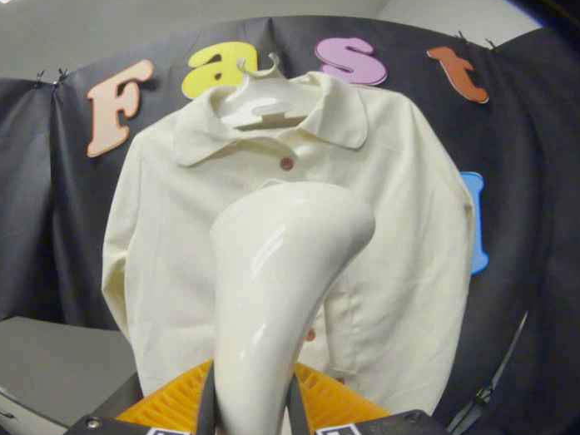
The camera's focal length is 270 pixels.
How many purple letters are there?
There is one purple letter.
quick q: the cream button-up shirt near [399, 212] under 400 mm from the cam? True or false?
true
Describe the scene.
A cream garment hangs in front of a black curtain decorated with colourful cut-out letters. A glossy white, curved object rises in front of it from between the gripper's orange fingers. Part of a grey piece of furniture is visible at the lower left.
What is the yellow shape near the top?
It is a cut-out letter "a".
